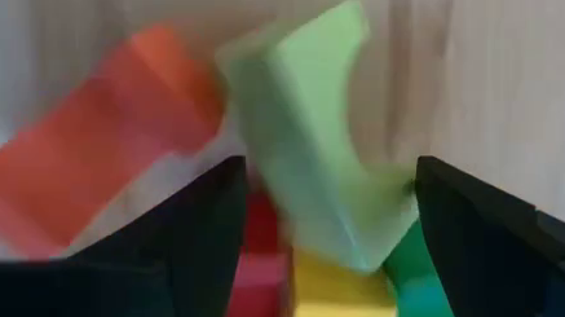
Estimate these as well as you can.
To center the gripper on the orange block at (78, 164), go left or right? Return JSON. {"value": "left"}
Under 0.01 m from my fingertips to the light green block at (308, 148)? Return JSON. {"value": false}
